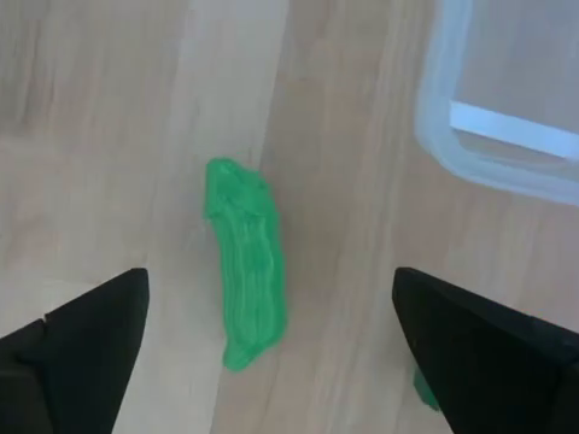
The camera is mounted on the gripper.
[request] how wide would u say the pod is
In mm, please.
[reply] Roughly 29 mm.
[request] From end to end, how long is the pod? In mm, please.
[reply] Roughly 94 mm.
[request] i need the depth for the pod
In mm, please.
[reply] Roughly 180 mm.
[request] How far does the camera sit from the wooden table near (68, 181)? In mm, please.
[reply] Roughly 187 mm.
